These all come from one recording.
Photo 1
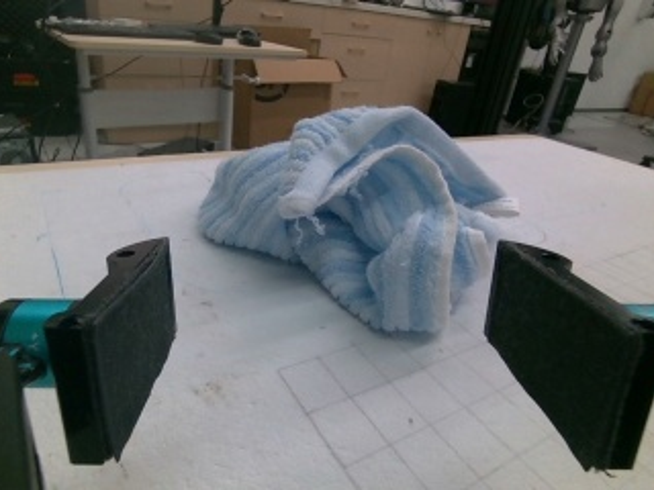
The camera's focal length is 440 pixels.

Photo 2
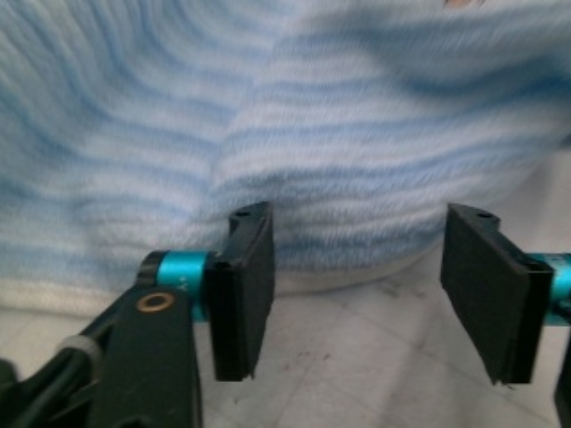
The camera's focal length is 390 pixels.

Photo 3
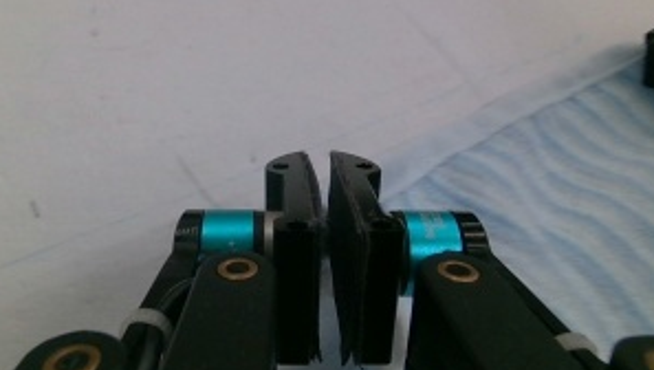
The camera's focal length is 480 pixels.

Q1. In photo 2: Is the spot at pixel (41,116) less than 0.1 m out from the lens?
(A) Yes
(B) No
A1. (B)

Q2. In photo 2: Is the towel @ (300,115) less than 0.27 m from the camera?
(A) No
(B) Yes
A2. (B)

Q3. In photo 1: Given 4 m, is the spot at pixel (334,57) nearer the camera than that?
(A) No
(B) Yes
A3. (B)

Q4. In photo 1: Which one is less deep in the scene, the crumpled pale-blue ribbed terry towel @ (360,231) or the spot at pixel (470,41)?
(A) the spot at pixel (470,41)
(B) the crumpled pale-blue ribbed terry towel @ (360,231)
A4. (B)

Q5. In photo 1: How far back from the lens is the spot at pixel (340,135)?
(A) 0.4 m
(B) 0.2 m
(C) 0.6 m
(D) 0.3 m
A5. (B)

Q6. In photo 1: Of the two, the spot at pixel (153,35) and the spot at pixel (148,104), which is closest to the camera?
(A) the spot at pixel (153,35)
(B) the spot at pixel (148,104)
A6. (A)

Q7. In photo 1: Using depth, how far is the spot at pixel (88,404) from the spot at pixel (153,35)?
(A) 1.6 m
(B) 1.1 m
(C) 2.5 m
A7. (A)

